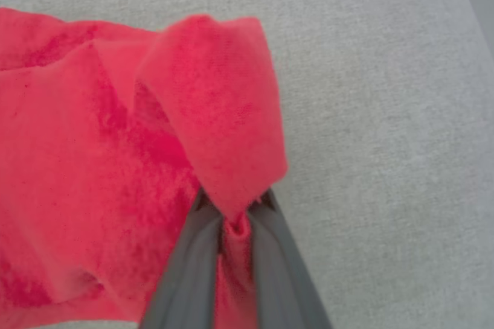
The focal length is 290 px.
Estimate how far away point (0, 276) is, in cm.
14.8
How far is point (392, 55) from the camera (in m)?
0.199
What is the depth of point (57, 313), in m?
0.156
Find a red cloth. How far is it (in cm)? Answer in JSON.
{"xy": [57, 152], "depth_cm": 13.9}
